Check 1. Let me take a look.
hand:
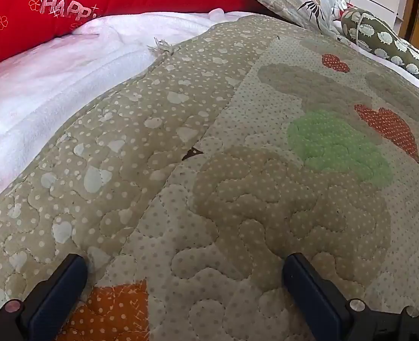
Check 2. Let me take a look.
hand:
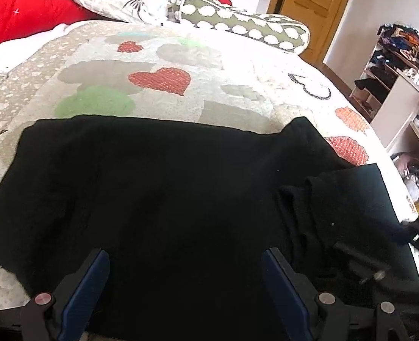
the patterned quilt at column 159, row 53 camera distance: 383 mm.
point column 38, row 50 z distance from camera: 322 mm.
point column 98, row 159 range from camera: 160 mm.
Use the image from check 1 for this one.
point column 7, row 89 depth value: 226 mm.
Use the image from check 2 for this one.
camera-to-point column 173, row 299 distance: 117 mm.
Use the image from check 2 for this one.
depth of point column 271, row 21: 602 mm.
